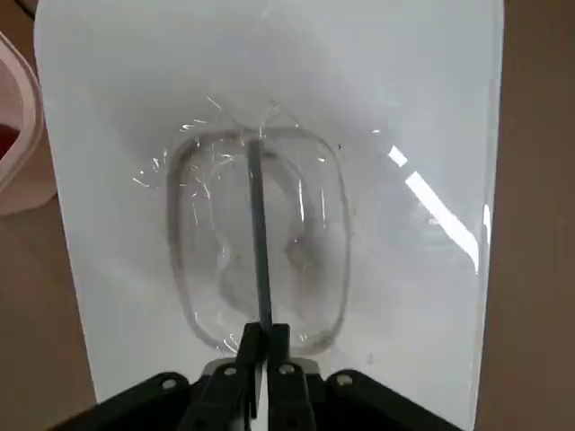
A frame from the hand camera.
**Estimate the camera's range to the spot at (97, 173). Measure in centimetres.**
16.2 cm

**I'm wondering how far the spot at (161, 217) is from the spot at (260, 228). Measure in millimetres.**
50 mm

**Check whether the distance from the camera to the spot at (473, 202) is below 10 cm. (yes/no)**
No

